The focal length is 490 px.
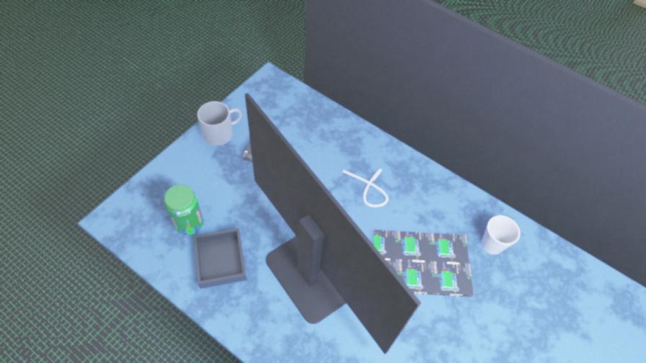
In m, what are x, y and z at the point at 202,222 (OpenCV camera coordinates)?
(-0.317, 0.109, 1.298)

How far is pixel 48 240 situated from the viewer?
1.942 metres

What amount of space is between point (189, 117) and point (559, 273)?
169.4 cm

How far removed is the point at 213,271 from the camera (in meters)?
1.241

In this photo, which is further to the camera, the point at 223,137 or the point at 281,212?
the point at 223,137

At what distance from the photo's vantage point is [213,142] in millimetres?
1443

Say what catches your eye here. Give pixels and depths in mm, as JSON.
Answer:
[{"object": "cup", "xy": [501, 233], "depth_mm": 1319}, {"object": "monitor", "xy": [324, 243], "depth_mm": 1041}, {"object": "jar", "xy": [184, 209], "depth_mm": 1185}]

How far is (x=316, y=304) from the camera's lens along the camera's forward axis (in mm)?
1203

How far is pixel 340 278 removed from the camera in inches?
41.89

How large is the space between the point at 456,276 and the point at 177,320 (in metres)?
1.058

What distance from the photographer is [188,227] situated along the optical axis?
1255 mm

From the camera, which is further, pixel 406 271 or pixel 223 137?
pixel 223 137

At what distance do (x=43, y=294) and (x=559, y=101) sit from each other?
1853 mm

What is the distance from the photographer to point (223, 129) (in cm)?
140.3

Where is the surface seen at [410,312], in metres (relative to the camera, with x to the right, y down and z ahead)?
(0.147, 0.220, 0.827)

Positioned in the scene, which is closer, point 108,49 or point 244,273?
point 244,273

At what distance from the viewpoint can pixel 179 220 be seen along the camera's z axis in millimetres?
1221

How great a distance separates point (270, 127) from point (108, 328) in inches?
48.11
